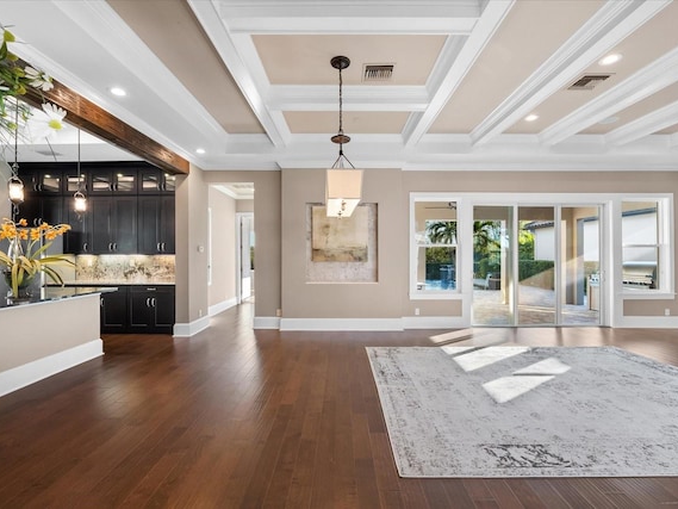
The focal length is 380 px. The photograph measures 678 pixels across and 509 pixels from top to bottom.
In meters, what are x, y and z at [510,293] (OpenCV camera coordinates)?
(3.12, 0.71, 6.79)

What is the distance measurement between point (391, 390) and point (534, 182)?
505 cm

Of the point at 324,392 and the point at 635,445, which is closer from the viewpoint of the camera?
the point at 635,445

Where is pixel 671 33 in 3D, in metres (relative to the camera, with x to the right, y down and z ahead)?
(2.83, -1.87, 3.14)

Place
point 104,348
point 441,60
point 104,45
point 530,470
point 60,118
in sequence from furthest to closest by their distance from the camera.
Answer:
1. point 104,348
2. point 441,60
3. point 104,45
4. point 530,470
5. point 60,118

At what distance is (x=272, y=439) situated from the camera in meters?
2.75

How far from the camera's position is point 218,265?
886 centimetres

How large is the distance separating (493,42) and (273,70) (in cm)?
219

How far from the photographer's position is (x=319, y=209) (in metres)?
6.66

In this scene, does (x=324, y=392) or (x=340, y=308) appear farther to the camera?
(x=340, y=308)

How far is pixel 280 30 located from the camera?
3.01 m

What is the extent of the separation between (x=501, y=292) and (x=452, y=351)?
231cm

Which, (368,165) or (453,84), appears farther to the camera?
(368,165)

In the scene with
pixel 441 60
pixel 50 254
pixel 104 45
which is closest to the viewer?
pixel 104 45

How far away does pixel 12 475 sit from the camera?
2363 mm

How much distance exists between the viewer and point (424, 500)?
205 cm

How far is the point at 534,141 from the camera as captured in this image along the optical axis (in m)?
6.05

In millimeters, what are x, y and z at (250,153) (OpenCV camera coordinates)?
(-1422, -1644, 6178)

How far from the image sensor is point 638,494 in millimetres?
2068

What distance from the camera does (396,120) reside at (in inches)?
212

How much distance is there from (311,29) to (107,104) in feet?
8.07

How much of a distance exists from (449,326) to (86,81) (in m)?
6.08

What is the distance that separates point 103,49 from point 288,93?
1.92m
